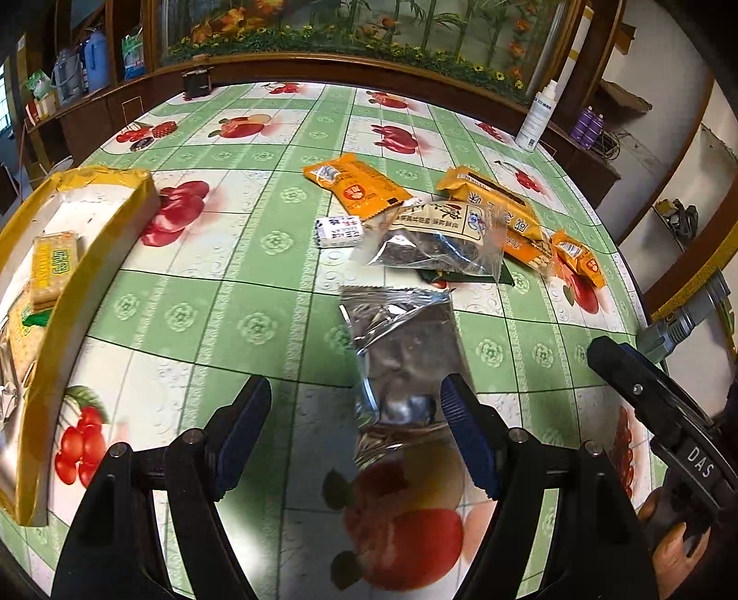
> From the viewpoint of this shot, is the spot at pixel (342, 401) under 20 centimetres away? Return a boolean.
True
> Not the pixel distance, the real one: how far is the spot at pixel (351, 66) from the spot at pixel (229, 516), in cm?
127.7 centimetres
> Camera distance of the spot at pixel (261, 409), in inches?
3.9 inches
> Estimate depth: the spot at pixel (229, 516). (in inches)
3.9 inches
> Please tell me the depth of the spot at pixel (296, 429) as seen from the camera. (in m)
0.132 metres
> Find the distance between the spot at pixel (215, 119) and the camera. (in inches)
12.3 inches
